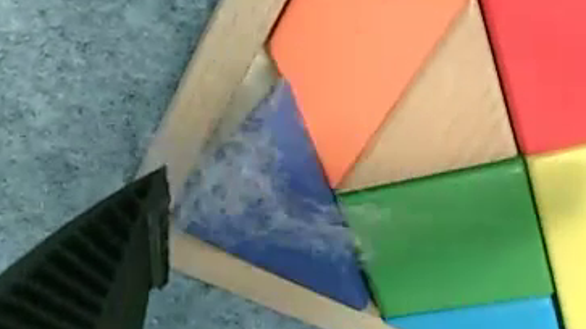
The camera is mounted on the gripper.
What's the depth of the green square in this frame? [mm]
Approx. 148 millimeters.
For my lab report, what is the width of the green square? [mm]
Approx. 35 millimeters.
How far apart are the green square @ <449, 239> and the pale wooden triangle @ <449, 124> in real space, point to point? [mm]
Approx. 28 millimeters.
